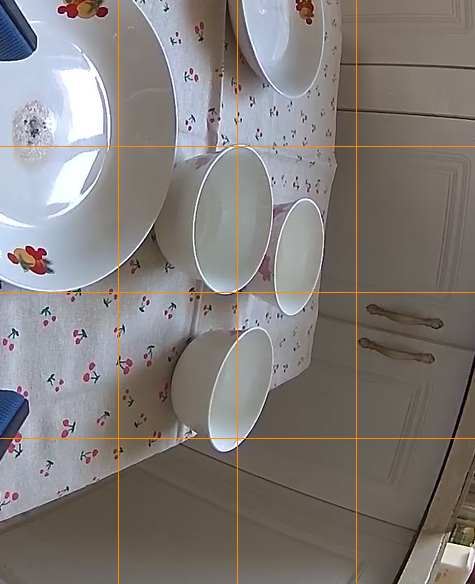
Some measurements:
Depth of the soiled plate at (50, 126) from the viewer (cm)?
26.6 cm
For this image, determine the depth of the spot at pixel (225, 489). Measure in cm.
101.6 cm
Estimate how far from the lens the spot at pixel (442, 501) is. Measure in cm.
82.0 cm
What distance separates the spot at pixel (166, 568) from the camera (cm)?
75.7 cm
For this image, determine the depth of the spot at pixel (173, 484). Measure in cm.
101.0 cm
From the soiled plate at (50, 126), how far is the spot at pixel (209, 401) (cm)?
22.9 cm
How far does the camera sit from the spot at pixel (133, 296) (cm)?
37.1 cm
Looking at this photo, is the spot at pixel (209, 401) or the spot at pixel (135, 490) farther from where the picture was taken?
The spot at pixel (135, 490)
